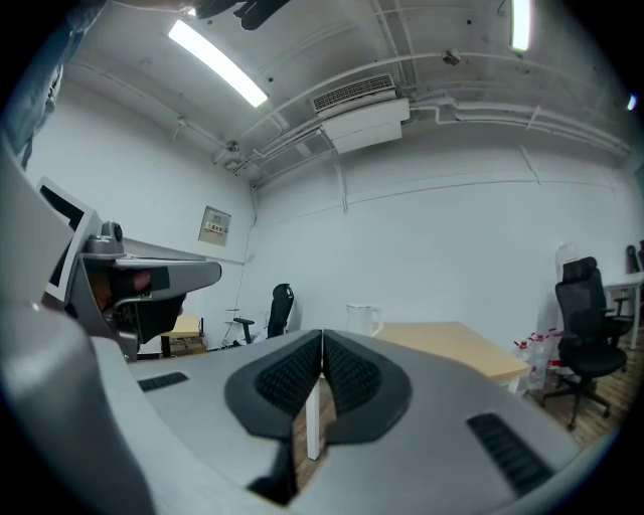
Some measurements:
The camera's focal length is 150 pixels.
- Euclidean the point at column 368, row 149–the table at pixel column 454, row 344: 7.4 feet.
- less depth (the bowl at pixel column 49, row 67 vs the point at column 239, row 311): No bowl in view.
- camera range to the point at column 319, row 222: 6.2 feet.
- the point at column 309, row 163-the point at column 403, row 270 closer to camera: The point at column 403, row 270.
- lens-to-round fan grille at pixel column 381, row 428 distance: Not in the image.
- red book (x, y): No red book in this image.
